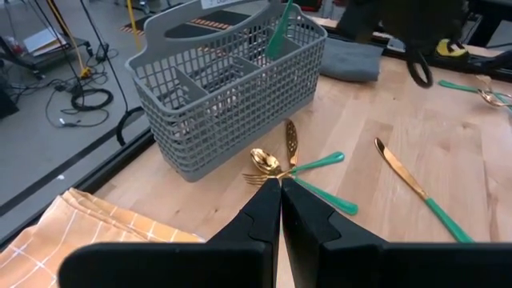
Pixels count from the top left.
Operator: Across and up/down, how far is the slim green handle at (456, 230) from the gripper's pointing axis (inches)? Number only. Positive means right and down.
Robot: (9.4, 6.1)
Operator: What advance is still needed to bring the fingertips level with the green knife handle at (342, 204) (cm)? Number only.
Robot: 20.8
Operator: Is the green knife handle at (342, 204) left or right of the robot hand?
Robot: right
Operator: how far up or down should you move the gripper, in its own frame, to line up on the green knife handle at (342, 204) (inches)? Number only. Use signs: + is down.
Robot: 5.5
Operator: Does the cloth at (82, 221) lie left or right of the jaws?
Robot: left
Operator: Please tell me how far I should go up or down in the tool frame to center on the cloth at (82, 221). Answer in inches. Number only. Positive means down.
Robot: 4.9
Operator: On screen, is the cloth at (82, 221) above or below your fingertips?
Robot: Below.
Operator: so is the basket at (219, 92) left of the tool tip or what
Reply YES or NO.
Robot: YES.
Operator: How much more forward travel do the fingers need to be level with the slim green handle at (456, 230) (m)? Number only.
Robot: 0.172
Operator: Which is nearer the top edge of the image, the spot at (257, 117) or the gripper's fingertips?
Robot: The spot at (257, 117).
